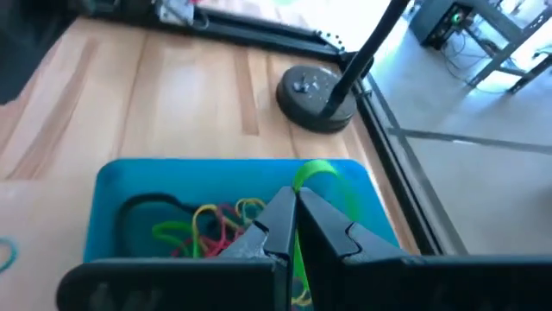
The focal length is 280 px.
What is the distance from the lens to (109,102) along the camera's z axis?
0.341 metres

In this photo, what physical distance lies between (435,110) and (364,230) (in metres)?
2.615

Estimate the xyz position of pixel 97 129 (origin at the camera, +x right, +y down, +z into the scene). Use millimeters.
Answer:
(-199, -28, 314)

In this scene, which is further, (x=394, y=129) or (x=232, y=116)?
(x=394, y=129)

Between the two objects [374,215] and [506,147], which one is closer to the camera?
[374,215]

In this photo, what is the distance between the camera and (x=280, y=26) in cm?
54.2

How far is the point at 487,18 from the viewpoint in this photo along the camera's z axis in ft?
8.652

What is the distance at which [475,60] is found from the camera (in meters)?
2.995

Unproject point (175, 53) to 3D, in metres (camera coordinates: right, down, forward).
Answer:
(-0.153, -0.154, 0.433)

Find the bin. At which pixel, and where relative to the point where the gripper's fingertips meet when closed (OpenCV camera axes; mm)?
(129, 187), offset (-140, 11, 142)

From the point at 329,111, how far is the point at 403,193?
154 mm

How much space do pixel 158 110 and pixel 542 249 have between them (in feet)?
7.554

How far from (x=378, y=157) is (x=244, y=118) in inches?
8.26

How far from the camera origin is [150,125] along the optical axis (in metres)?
0.339

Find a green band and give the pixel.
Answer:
(317, 165)

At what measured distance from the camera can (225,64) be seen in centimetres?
45.4

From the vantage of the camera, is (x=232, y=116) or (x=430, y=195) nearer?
(x=232, y=116)

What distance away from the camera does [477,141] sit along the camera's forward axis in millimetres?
2210

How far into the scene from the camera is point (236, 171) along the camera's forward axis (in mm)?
271
